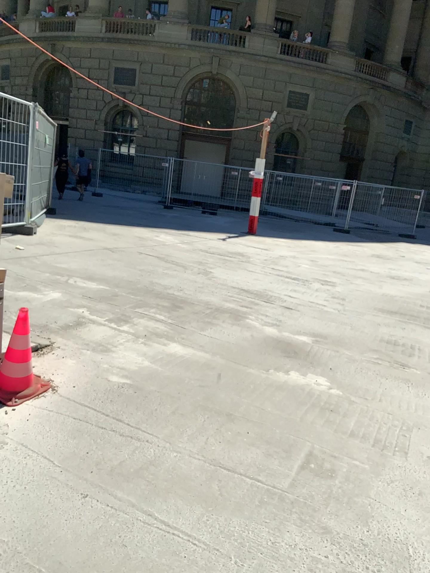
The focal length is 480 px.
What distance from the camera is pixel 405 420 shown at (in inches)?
112

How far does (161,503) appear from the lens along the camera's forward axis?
1.91 m

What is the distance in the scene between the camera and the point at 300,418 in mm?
2703

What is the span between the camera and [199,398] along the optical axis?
2.80 metres

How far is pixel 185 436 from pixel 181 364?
89 centimetres

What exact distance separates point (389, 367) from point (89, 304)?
2590mm

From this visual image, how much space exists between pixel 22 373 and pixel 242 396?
4.11ft

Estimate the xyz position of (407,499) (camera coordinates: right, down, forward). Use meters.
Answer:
(0.84, 0.94, 2.11)

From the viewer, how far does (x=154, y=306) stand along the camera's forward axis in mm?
4520

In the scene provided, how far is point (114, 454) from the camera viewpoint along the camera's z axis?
7.19 ft

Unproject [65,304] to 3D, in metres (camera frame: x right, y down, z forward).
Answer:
(-1.31, 0.17, 4.16)

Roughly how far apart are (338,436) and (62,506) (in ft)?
4.69

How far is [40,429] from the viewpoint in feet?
7.60

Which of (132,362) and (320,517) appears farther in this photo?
(132,362)

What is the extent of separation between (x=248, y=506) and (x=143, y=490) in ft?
1.43

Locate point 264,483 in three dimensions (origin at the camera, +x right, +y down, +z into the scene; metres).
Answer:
(0.21, 0.87, 2.10)

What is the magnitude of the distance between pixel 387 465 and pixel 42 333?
7.94 ft

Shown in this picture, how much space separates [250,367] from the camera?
11.0ft

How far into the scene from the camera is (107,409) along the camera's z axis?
2559 mm
